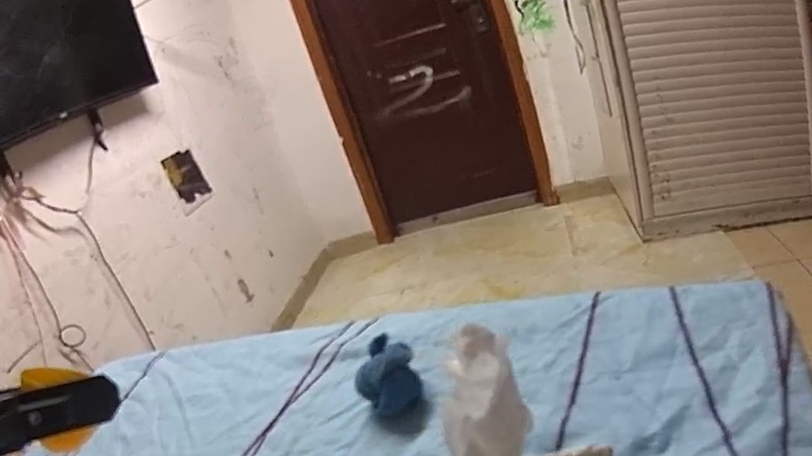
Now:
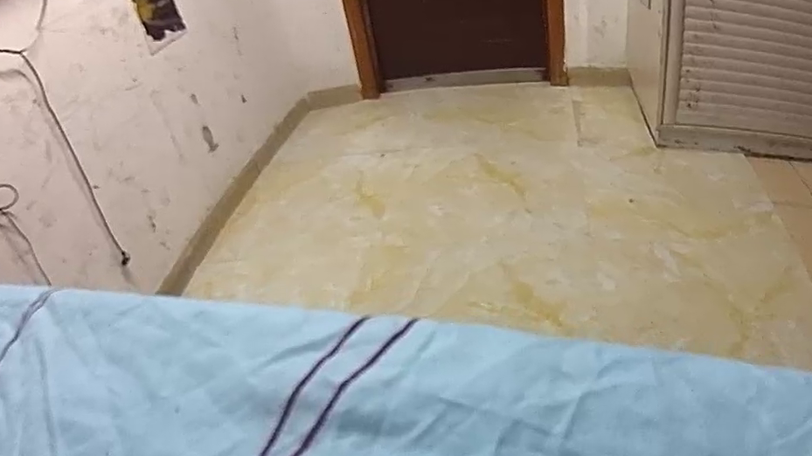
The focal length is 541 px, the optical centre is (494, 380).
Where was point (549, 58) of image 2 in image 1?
[538, 181]
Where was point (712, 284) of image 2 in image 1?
hidden
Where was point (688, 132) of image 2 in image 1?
[667, 222]
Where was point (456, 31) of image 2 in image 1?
[451, 170]
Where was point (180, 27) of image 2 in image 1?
[207, 190]
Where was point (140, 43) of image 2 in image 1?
[174, 205]
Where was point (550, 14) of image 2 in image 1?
[530, 140]
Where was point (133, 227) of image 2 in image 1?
hidden
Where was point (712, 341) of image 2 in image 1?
hidden
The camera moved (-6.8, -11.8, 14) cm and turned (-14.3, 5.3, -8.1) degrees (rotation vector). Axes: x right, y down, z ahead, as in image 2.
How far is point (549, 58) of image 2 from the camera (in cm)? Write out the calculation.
In image 1: (538, 181)
Lens distortion: too large to triangulate
Estimated depth ~ 199.7 cm
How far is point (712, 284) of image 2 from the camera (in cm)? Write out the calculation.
In image 1: hidden, so can't triangulate
Estimated depth ~ 123.9 cm
